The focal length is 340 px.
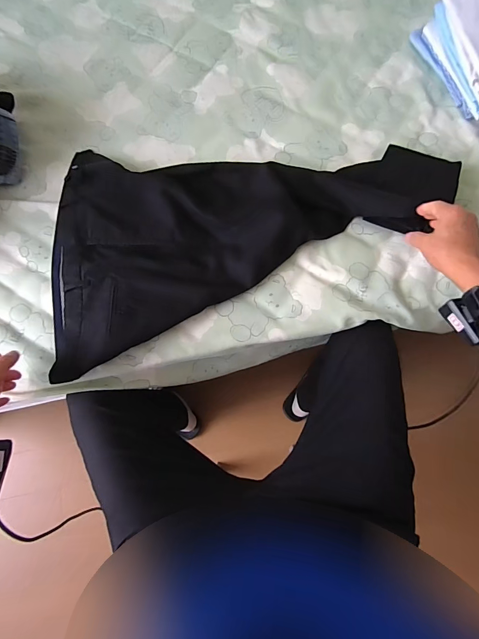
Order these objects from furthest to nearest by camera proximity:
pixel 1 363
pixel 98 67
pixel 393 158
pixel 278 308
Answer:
pixel 98 67 → pixel 393 158 → pixel 278 308 → pixel 1 363

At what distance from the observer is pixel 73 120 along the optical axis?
0.721 metres

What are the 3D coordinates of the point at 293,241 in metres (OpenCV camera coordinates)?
(0.096, -0.139, 0.599)

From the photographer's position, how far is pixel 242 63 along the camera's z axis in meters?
0.759

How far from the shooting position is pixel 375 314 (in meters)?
0.595

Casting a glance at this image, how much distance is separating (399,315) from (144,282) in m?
0.457

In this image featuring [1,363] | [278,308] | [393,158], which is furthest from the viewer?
[393,158]

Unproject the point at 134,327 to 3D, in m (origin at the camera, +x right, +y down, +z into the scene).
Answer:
(-0.171, 0.013, 0.551)

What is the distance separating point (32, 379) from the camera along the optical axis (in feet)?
1.894

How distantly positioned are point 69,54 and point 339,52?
614 millimetres

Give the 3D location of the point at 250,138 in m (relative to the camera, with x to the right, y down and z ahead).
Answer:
(0.022, -0.375, 0.698)

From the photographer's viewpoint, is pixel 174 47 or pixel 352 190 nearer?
pixel 352 190

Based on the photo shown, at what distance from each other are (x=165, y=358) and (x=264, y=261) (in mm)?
241

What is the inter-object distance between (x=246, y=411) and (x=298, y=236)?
666mm

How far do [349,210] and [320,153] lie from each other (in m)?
0.160

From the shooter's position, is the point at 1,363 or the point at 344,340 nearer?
the point at 1,363

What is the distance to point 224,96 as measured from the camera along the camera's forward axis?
731mm

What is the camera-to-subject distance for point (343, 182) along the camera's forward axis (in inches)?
24.55

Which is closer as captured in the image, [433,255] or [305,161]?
[433,255]

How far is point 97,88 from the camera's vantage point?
741 millimetres

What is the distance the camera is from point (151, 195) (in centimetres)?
60.5

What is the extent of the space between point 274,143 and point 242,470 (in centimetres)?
92.2

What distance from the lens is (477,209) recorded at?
647 mm
